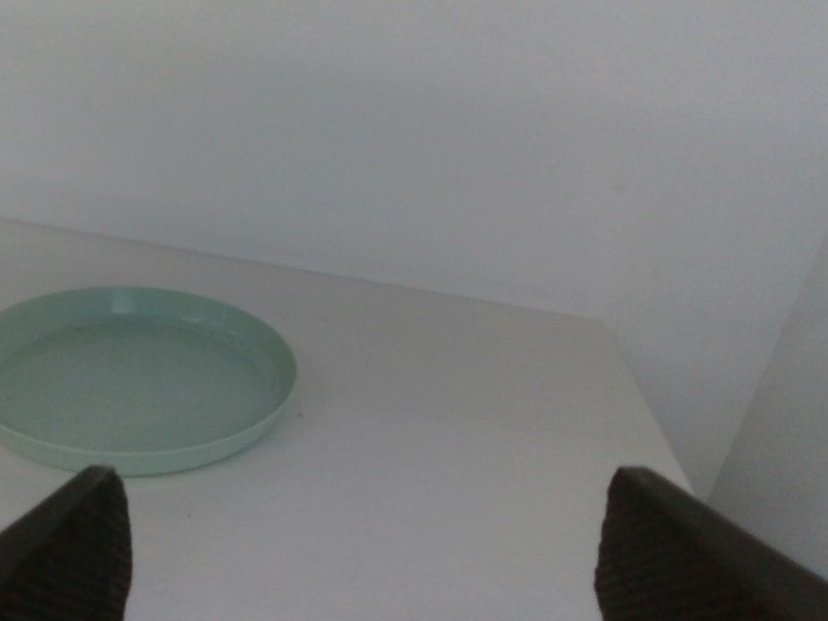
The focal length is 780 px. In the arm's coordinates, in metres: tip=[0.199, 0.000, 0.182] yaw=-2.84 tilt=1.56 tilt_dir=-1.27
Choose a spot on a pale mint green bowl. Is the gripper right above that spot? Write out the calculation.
Pale mint green bowl: pixel (131, 378)
Going straight down, the gripper lands: below the picture
Error right in the picture ≈ -0.106 m
Error up in the picture ≈ 0.310 m
Picture right, in the arm's axes = (cos(yaw), sin(yaw)) = (cos(-2.84), sin(-2.84)) = (-0.955, -0.297)
Picture up, in the arm's axes = (-sin(yaw), cos(yaw)) = (0.297, -0.955)
Move = error right × picture right + error up × picture up = -0.106 × (-0.955, -0.297) + 0.310 × (0.297, -0.955) = (0.193, -0.265) m
New position = tip + move = (0.199, 0.000) + (0.193, -0.265) = (0.392, -0.265) m
Length of the move = √(0.193² + (-0.265)²) = 0.328 m
Lined up (within 0.02 m)? 0.328 ≥ 0.02, so no
